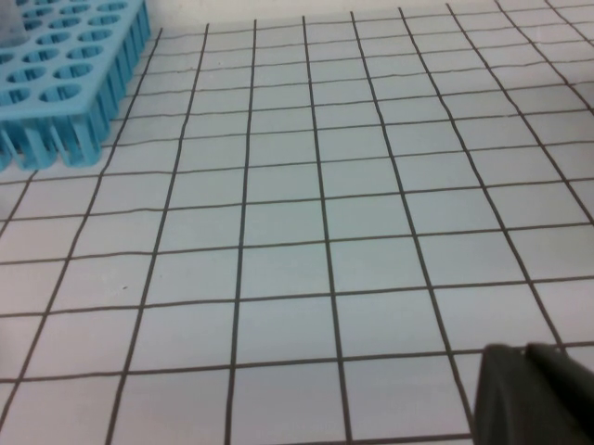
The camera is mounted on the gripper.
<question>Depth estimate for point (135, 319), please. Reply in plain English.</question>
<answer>Point (135, 319) lies at roughly 288 millimeters from the camera.</answer>
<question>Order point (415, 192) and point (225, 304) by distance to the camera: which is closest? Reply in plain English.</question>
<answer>In this photo, of point (415, 192) and point (225, 304), the one closer to the camera is point (225, 304).</answer>
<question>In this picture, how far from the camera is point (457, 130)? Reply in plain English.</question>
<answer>Along the camera's viewing axis, point (457, 130) is 408 millimeters out.</answer>
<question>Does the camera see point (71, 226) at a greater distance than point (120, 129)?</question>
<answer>No</answer>
